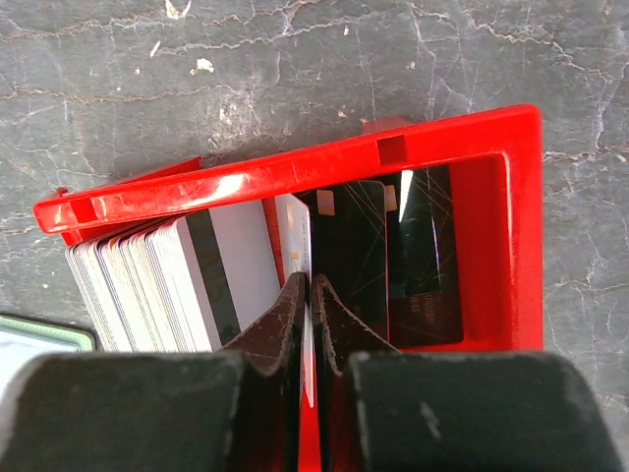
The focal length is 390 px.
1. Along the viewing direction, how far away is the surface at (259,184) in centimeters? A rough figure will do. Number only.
10
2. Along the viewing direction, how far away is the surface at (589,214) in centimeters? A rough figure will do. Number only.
17
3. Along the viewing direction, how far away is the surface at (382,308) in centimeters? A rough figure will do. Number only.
17
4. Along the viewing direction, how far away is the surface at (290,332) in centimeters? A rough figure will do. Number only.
9
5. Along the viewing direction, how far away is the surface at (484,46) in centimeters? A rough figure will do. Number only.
15
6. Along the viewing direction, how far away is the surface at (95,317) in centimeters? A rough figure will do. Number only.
15
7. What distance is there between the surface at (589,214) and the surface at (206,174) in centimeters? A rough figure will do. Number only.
17
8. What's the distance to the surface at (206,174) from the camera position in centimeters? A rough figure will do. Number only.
10
